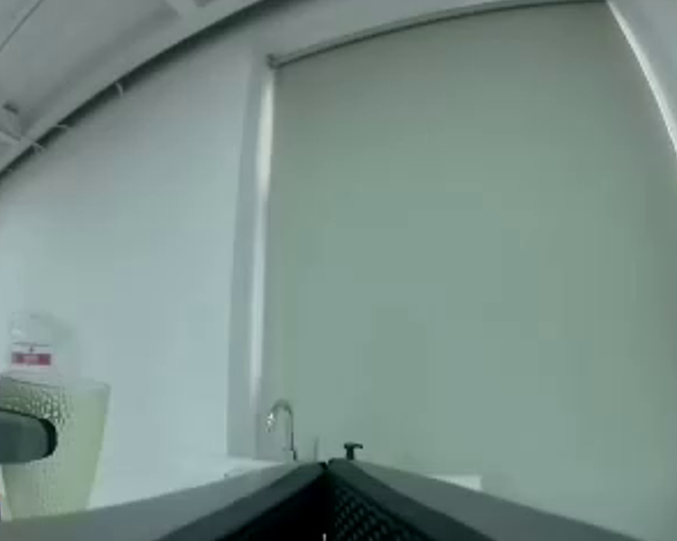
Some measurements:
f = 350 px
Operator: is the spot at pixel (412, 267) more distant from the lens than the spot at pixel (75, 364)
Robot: No
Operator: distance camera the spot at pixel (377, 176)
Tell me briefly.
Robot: The distance from the camera to the spot at pixel (377, 176) is 1.35 meters.
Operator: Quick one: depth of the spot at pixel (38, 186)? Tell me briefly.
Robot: The spot at pixel (38, 186) sits 2.25 meters from the camera.
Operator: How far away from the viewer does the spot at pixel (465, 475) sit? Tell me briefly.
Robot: The camera is separated from the spot at pixel (465, 475) by 0.97 meters.
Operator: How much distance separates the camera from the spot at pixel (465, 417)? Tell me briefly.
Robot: From the viewpoint of this photo, the spot at pixel (465, 417) is 1.02 meters away.
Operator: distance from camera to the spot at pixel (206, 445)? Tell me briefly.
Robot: Along the camera's viewing axis, the spot at pixel (206, 445) is 1.19 meters out.
